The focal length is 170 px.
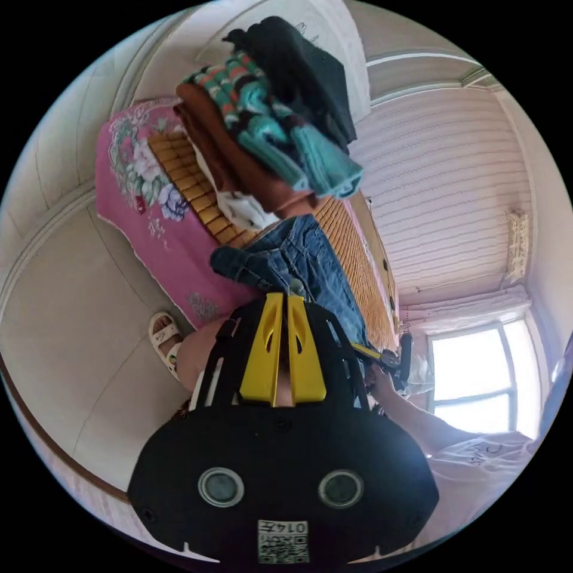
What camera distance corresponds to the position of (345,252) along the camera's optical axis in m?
0.771

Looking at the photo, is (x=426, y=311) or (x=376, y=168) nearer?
(x=376, y=168)

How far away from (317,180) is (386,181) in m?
2.171

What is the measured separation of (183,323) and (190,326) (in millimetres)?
37

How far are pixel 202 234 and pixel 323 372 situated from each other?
307 mm

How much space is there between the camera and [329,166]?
20.0 centimetres

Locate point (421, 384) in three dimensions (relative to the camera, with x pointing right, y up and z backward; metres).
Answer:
(0.955, -0.665, -0.884)

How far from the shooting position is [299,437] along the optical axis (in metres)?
0.042

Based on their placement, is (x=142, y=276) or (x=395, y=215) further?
(x=395, y=215)

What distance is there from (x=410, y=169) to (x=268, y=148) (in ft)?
7.399

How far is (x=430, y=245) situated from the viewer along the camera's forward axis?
6.098 ft

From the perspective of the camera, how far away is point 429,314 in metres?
2.278

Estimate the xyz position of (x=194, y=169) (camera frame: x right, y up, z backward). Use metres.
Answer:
(-0.195, 0.251, -0.252)

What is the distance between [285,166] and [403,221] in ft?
7.903

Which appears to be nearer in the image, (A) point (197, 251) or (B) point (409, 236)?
(A) point (197, 251)

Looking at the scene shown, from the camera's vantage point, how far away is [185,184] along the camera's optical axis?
23.9 cm

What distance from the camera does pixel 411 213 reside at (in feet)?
5.609

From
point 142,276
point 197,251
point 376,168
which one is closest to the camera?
point 197,251

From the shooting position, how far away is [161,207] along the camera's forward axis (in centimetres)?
23.0

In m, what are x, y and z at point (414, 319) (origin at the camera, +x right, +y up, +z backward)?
(2.170, -0.461, -2.443)

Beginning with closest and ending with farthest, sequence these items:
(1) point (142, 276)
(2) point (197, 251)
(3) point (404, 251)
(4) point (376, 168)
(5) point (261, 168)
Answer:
(5) point (261, 168)
(2) point (197, 251)
(1) point (142, 276)
(4) point (376, 168)
(3) point (404, 251)

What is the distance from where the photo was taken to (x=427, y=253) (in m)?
1.970

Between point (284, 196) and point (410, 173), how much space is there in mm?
2262
